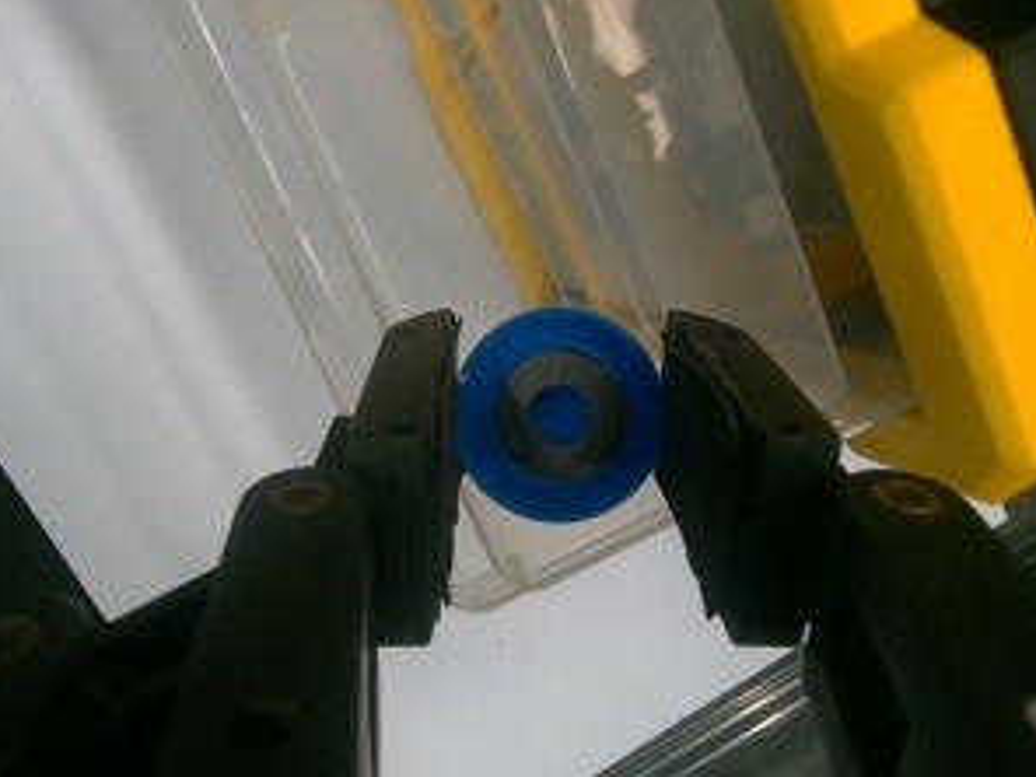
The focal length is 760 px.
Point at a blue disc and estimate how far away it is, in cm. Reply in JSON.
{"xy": [547, 495], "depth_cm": 8.9}
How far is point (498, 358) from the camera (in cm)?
9.0
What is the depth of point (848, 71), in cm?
11.8
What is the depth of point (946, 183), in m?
0.113
